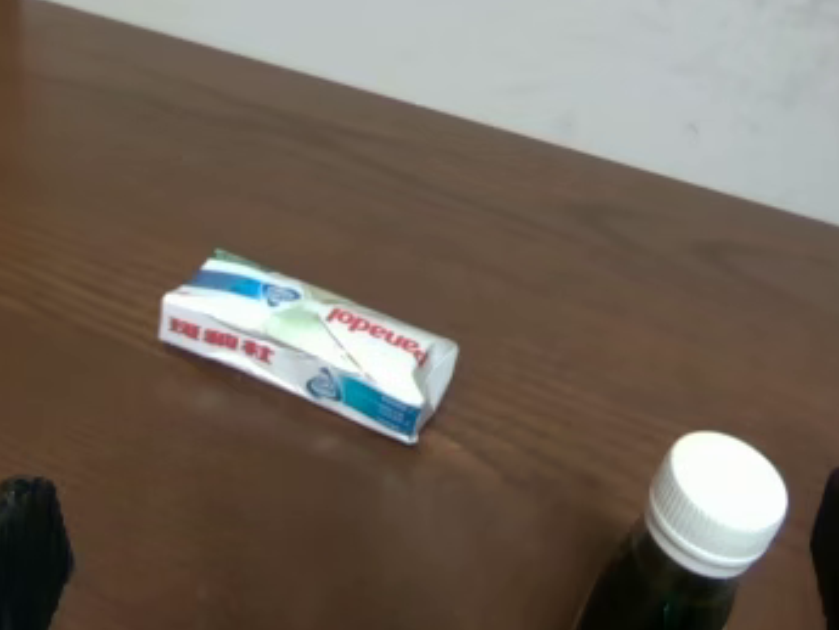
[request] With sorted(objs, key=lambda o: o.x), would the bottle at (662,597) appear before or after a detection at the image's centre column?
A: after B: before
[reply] A
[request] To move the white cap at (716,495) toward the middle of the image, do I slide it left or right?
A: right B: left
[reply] B
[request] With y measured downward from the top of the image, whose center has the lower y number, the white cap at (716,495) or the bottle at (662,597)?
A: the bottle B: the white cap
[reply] B
